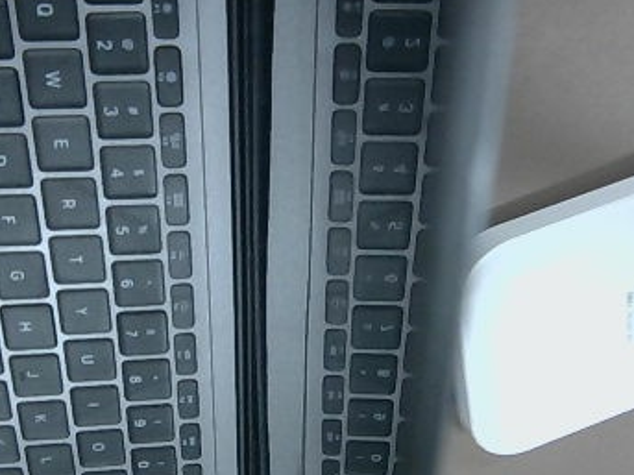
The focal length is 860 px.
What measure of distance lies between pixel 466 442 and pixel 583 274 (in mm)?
102

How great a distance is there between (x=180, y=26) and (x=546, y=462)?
30.4cm

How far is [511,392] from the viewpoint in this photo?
1.298 feet

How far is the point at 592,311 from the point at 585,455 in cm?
10.5

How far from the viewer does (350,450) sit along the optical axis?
0.35m

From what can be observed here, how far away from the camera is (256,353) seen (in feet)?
1.03

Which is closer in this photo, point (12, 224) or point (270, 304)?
point (12, 224)

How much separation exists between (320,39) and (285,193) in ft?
0.17

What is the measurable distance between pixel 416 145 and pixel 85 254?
11.8 cm

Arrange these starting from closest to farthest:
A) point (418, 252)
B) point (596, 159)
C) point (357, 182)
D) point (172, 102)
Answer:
point (172, 102) < point (357, 182) < point (418, 252) < point (596, 159)

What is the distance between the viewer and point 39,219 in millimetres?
273

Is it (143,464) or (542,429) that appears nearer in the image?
(143,464)

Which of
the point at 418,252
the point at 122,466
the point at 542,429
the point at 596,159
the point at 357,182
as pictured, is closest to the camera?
the point at 357,182

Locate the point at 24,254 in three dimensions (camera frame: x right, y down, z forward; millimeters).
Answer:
(-96, 5, 277)

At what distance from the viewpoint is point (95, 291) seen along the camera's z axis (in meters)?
0.29

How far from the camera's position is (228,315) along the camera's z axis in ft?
1.00

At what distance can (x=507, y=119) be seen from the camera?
0.36 meters

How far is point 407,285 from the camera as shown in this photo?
0.33 meters

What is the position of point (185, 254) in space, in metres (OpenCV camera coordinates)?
(-0.045, 0.006, 0.291)

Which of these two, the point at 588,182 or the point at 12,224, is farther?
the point at 588,182

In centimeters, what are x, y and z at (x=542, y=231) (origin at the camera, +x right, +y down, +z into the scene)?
(9.4, -0.2, 36.9)

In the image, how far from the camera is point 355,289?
0.31 m

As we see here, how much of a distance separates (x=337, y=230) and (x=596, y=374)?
0.585ft
